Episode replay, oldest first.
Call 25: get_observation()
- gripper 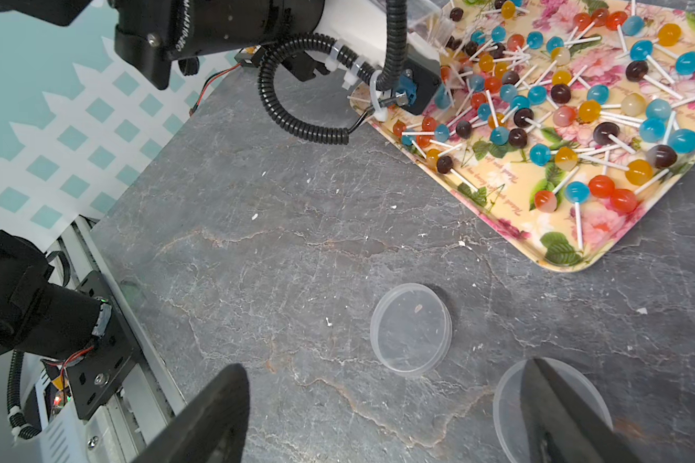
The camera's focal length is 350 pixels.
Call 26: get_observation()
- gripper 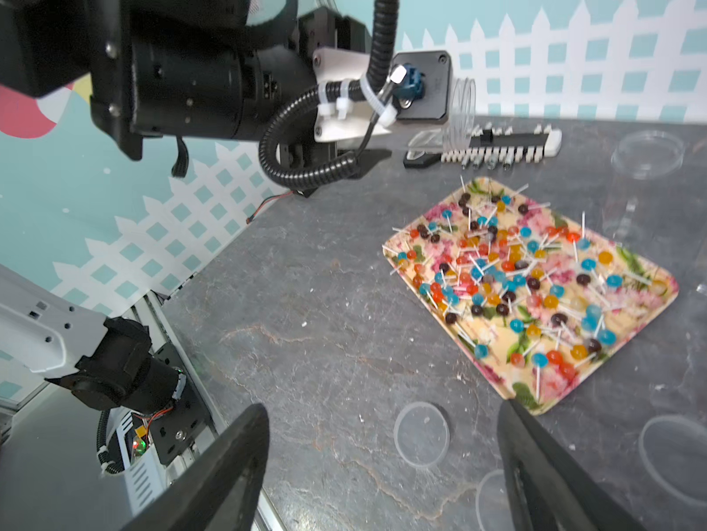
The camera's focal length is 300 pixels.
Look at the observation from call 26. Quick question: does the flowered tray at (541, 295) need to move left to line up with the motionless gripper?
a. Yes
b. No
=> a. Yes
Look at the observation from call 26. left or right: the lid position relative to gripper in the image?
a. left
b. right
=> b. right
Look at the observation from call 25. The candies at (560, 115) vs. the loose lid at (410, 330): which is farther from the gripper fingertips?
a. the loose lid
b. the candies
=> b. the candies
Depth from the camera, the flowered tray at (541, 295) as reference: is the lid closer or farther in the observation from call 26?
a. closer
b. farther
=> a. closer
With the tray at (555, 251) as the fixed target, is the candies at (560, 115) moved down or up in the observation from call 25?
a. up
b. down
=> b. down
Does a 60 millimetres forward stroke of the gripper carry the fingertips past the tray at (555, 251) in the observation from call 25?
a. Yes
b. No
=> b. No
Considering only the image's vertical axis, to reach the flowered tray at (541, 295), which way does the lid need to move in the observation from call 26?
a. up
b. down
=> a. up
